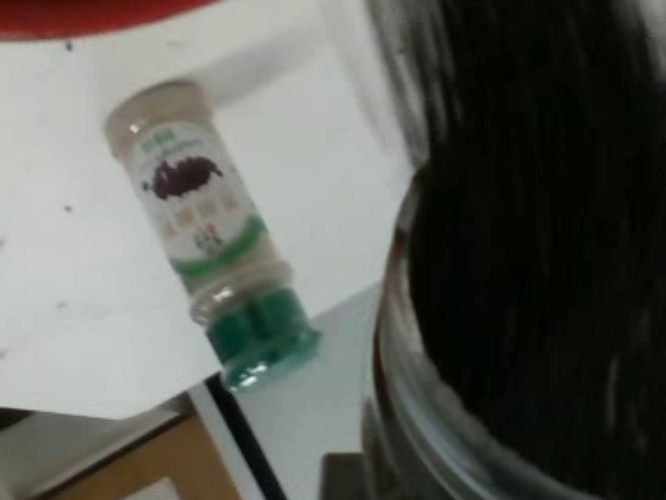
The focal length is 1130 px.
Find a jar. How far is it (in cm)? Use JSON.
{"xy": [236, 278], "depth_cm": 37.1}
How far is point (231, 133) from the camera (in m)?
0.447
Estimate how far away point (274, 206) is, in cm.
55.5
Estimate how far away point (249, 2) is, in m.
0.362
